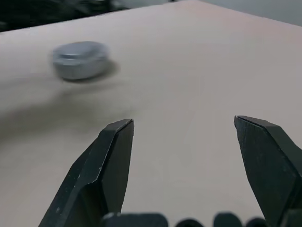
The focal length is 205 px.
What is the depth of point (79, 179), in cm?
6.1
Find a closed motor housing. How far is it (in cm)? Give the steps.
Location: (80, 60)
Edge pixels: (53, 65), (108, 56)
Size in pixels = sqrt((108 - 53)^2 + (65 - 56)^2) = 56 px
Real size: about 8.6 cm
Distance from the camera = focal length * real size / size in pixels = 205 * 8.6 / 56 = 31.5 cm
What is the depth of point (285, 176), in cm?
6.5
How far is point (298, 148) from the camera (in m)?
0.067
